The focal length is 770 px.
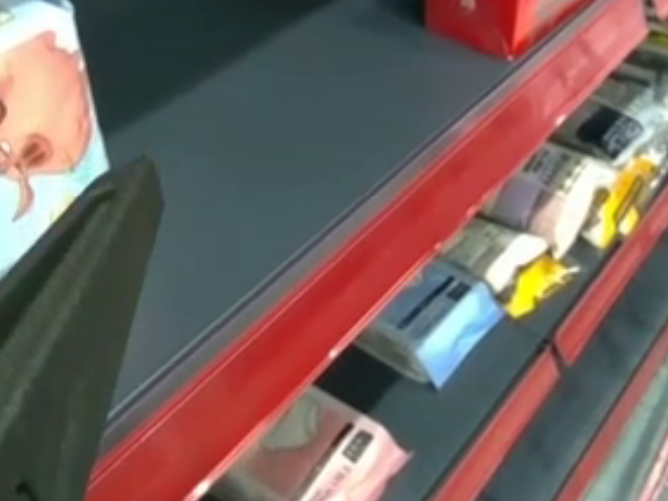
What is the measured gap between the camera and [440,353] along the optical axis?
0.786 metres

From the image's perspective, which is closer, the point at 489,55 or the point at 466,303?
the point at 489,55

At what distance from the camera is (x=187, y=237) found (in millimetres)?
351

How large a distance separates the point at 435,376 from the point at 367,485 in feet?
0.445

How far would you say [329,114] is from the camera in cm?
41.1

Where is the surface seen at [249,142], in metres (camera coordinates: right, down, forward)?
(-0.043, -0.055, 0.400)

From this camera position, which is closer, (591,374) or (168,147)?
(168,147)

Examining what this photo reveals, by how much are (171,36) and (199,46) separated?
0.026m

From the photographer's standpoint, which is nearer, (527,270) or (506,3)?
(506,3)

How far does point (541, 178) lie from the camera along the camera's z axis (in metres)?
0.900

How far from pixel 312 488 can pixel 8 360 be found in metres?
0.629

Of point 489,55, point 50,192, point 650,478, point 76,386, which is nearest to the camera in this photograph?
point 76,386

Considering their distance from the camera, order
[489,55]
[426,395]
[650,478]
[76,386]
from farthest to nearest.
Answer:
[650,478] → [426,395] → [489,55] → [76,386]

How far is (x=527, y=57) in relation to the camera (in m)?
0.439

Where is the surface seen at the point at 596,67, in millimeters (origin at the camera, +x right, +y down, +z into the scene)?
(171, -120, 490)

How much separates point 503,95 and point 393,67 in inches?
2.64

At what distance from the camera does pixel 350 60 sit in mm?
452

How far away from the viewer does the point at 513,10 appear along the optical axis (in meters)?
0.419

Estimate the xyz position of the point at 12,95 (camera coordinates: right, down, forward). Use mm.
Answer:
(-117, -57, 293)

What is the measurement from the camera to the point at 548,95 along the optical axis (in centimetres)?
44.9

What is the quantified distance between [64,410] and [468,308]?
0.738 metres

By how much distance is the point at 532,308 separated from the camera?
86.0 cm

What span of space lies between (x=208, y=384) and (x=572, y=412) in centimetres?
102.0
